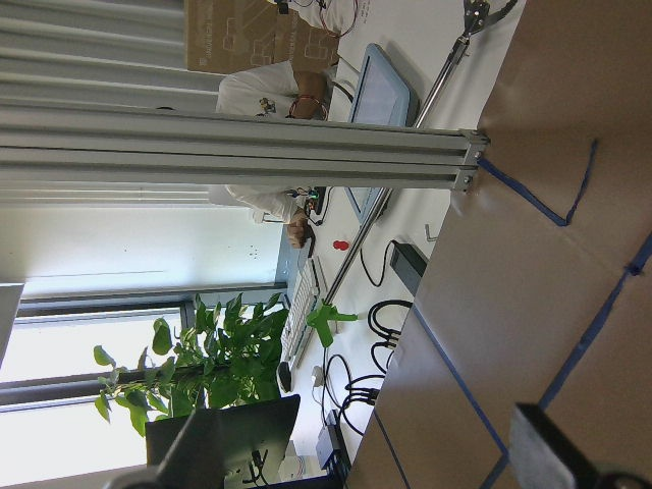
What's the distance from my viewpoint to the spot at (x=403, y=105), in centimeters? Depth: 77.6 centimeters.
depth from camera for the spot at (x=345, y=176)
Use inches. That's 19.1 inches.
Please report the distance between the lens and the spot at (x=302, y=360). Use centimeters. Estimated at 146.6 centimeters.
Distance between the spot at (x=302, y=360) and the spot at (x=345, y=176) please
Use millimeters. Somewhere around 1074 millimeters.
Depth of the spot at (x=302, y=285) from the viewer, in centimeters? Maybe 135.8 centimeters.
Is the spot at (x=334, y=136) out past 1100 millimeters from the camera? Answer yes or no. no
